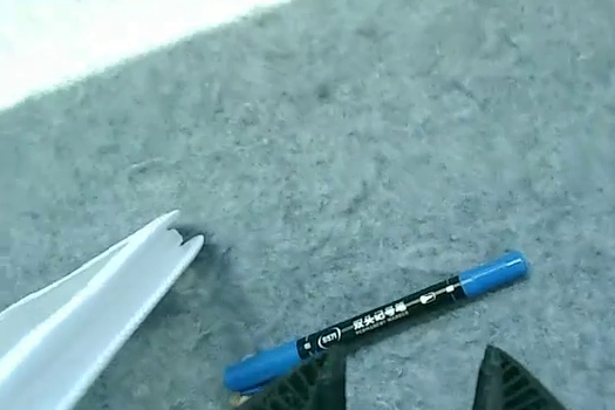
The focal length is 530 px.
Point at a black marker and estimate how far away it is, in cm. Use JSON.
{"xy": [377, 319], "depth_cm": 21.4}
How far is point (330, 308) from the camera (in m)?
0.230
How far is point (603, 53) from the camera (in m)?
0.197
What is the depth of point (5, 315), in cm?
25.5
